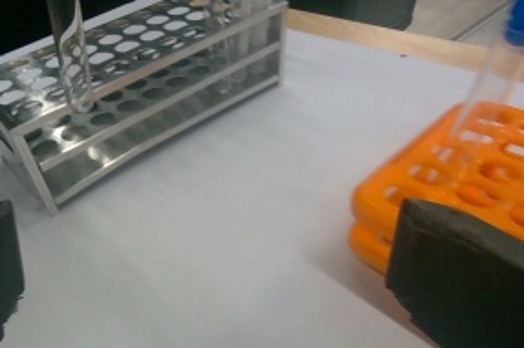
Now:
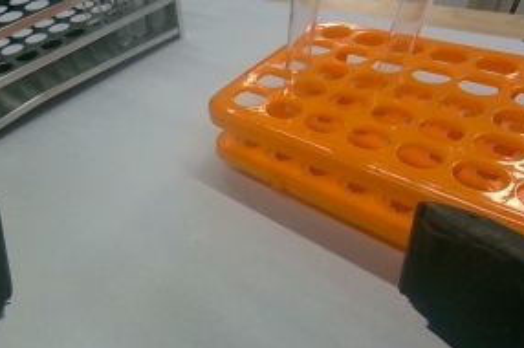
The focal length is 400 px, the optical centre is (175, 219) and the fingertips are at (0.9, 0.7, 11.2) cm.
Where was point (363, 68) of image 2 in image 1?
out of view
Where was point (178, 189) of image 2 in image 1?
[299, 279]
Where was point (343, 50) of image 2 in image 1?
[512, 141]
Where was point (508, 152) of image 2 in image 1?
out of view
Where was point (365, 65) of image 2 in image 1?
out of view
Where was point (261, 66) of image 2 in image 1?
[414, 153]
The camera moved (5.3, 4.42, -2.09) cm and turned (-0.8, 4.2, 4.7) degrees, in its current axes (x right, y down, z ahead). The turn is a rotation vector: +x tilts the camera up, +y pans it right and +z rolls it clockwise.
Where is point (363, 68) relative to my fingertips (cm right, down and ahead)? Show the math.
Same point in image 1: out of view, so can't triangulate
Estimated depth ≈ 22.0 cm
Right of the camera ≈ 10.5 cm
Down from the camera ≈ -8.4 cm
From the fingertips = (right, down, depth) - fingertips = (10.5, -8.4, 22.0) - (0.9, 0.7, 11.2) = (9.6, -9.1, 10.8) cm
Would the fingertips close on that exact spot? no
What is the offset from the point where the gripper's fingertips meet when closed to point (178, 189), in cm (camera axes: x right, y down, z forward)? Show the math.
Same point in image 1: (299, 279)
Lens distortion: small
Without the rotation = (299, 279) rotated by (0.8, -4.2, -4.7) degrees = (271, 263)
Disparity in x = 271 - 178 = 93 px
Pixels from centre = 271 - 175 = 96 px
Depth = (focal length × move right - pixels from centre × move ahead) / disparity = (400 × 5.3 - 96 × (-2.09)) / 93 = (2120 - (-200.64)) / 93 = 2320.64 / 93 = 25.0 cm
Right of the camera = (x - centre x) × depth / focal length = (178 - 175) × 25.0 / 400 = 0.2 cm
Down from the camera = (y - centre y) × depth / focal length = (189 - 219) × 25.0 / 400 = -1.9 cm
From the fingertips = (right, down, depth) - fingertips = (0.2, -1.9, 25.0) - (0.9, 0.7, 11.2) = (-0.7, -2.6, 13.8) cm
Would the fingertips close on that exact spot? no
